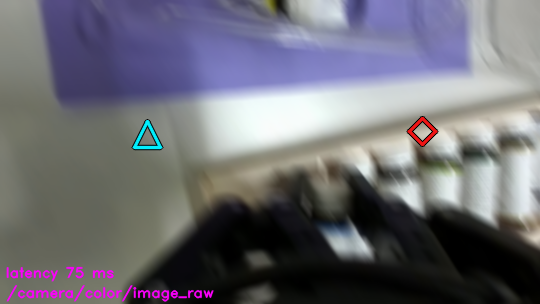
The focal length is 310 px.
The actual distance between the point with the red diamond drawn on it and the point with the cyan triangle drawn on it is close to 17 cm.
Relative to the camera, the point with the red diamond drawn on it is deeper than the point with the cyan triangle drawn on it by 3 cm.
